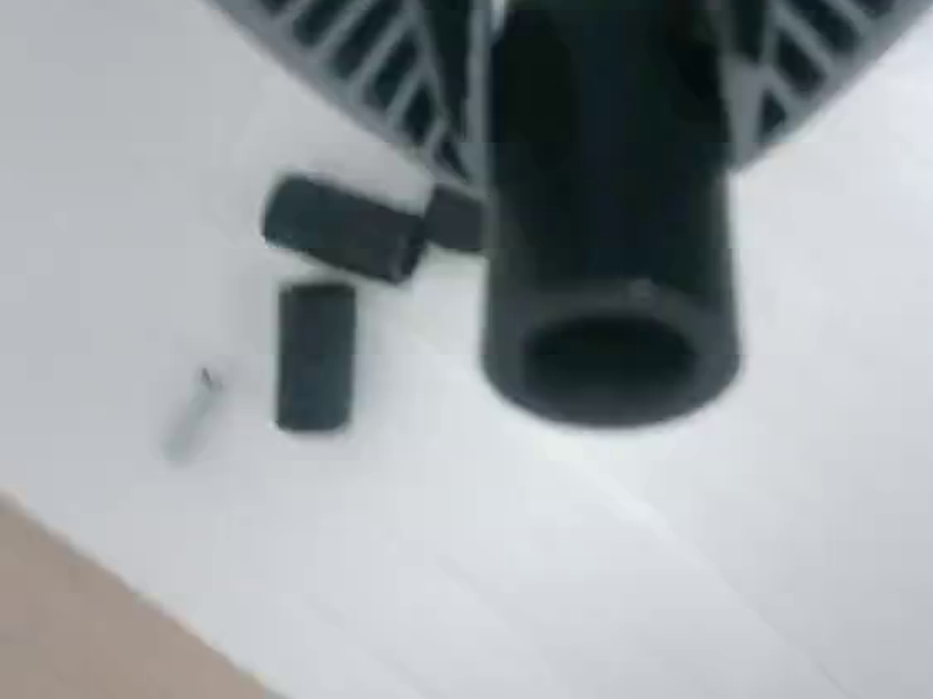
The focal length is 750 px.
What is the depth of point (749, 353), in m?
0.33
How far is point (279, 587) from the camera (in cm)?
28.3
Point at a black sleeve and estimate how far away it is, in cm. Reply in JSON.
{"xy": [610, 201], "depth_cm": 10.3}
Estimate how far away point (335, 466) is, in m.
0.30
